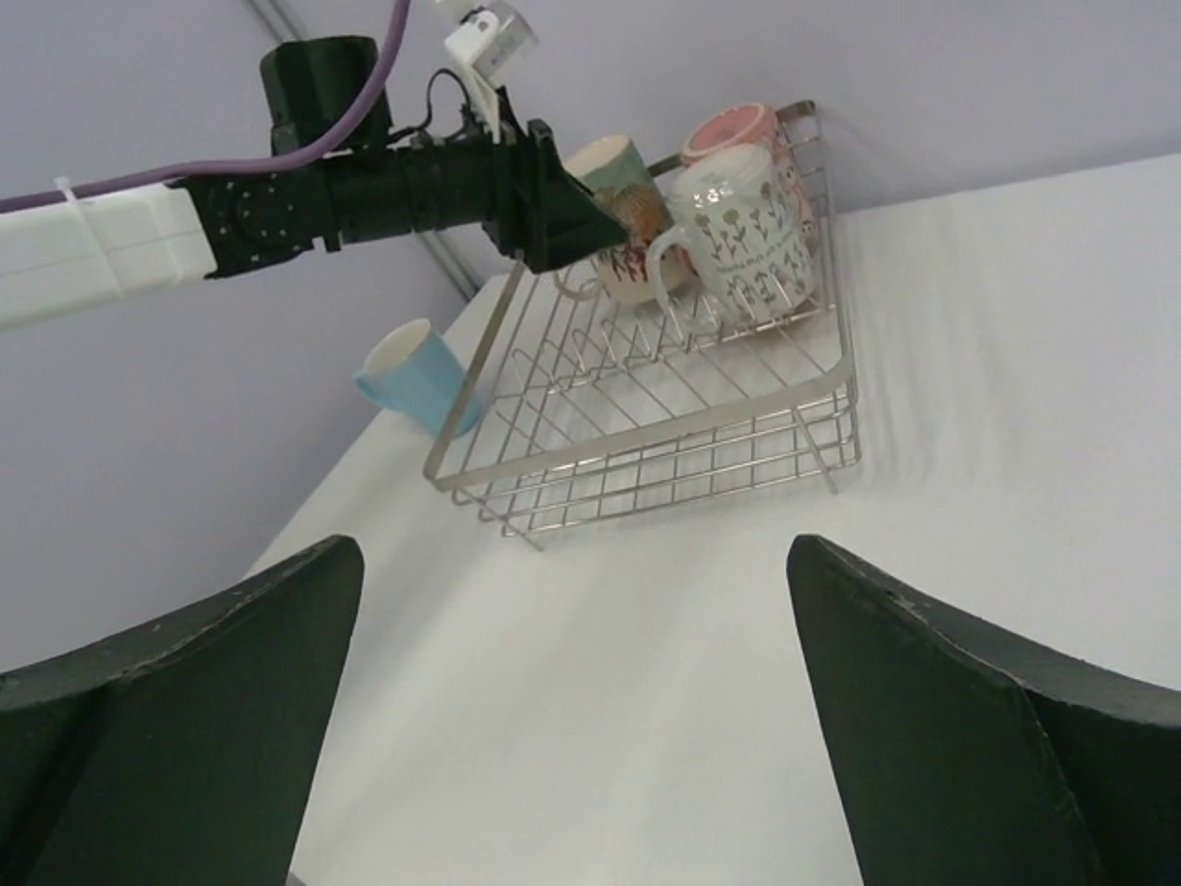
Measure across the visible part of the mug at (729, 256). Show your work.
Actual size ≈ 13.4 cm
Edges: (692, 166), (756, 321)
Size in the image = sqrt((756 - 692)^2 + (321 - 166)^2) = 168 px
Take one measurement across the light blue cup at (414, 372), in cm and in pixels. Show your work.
Actual size ≈ 9.0 cm
Edges: (394, 410), (435, 333)
Size in the image = sqrt((435 - 394)^2 + (410 - 333)^2) = 87 px
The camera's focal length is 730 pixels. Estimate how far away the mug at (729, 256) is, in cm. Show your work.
Depth = focal length * actual size / size in the image = 730 * 13.4 / 168 = 58.2 cm
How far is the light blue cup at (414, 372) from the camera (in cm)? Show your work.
Depth = focal length * actual size / size in the image = 730 * 9.0 / 87 = 75.5 cm
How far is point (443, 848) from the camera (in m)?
0.434
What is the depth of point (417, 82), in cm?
84.2
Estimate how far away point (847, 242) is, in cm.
66.7
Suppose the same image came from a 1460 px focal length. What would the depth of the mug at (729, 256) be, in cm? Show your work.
Depth = focal length * actual size / size in the image = 1460 * 13.4 / 168 = 116.5 cm
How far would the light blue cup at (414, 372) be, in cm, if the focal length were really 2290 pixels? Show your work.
Depth = focal length * actual size / size in the image = 2290 * 9.0 / 87 = 236.9 cm
